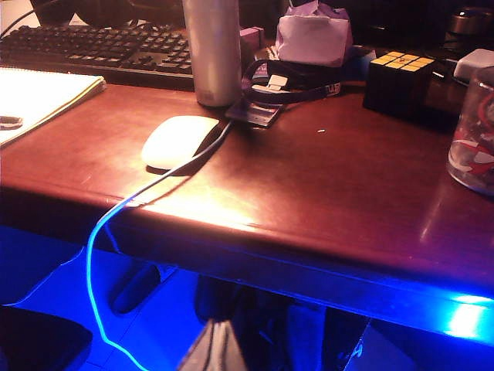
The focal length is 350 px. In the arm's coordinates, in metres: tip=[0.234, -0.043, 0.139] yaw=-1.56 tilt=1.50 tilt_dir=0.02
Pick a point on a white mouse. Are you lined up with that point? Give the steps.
White mouse: at (179, 141)
Spot straight below the gripper: below the picture
Offset right in the picture ≈ -0.079 m
Offset up in the picture ≈ 0.279 m
Picture right, in the arm's axes = (cos(yaw), sin(yaw)) = (cos(-1.56), sin(-1.56)) = (0.011, -1.000)
Picture up, in the arm's axes = (-sin(yaw), cos(yaw)) = (1.000, 0.011)
Move = offset right × picture right + offset up × picture up = -0.079 × (0.011, -1.000) + 0.279 × (1.000, 0.011) = (0.278, 0.082) m
New position = tip + move = (0.234, -0.043) + (0.278, 0.082) = (0.512, 0.039) m
Distance to move = √(0.278² + 0.082²) = 0.290 m
Lined up (within 0.02 m)? 0.290 ≥ 0.02, so no
